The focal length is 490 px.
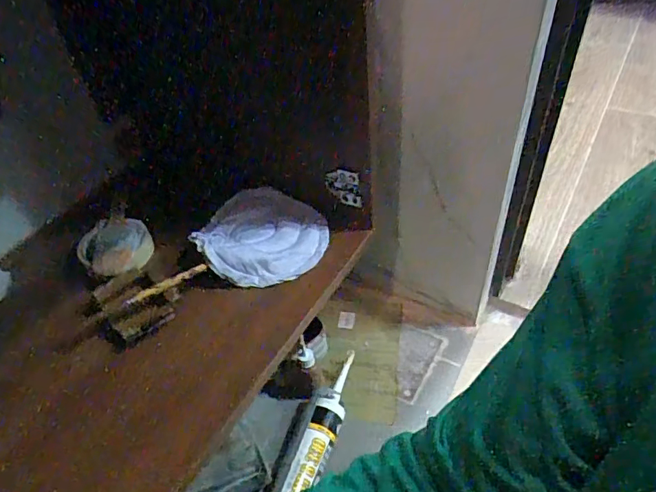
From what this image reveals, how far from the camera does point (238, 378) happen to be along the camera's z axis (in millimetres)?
656

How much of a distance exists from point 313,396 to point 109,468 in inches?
10.41

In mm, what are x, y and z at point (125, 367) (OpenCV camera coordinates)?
(-248, 148, 594)

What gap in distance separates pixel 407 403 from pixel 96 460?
0.42m

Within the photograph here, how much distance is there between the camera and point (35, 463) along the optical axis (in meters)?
0.55

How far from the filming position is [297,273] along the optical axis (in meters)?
0.58

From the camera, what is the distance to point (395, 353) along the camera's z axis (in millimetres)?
772

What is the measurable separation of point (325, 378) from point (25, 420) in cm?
38.8

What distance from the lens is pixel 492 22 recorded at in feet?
1.53

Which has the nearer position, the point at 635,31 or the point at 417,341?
the point at 417,341

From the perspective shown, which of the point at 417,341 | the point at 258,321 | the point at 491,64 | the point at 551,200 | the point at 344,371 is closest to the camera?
the point at 491,64

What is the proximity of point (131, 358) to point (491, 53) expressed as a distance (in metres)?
0.54

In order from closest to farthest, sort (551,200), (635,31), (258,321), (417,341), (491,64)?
1. (491,64)
2. (258,321)
3. (417,341)
4. (551,200)
5. (635,31)

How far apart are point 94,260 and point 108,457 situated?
0.24 metres

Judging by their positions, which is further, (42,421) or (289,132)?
(42,421)

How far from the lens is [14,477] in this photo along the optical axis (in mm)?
538

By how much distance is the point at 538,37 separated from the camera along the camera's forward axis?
1.764ft

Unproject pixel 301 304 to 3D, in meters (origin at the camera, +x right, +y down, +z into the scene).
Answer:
(-0.037, 0.081, 0.670)

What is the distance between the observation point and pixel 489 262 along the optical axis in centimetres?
78.8

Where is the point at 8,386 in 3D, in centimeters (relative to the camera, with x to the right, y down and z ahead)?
(-35.7, 15.7, 54.2)

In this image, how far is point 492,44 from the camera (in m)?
0.51

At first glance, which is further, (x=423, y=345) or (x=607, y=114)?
(x=607, y=114)

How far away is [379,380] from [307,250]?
26.3 cm
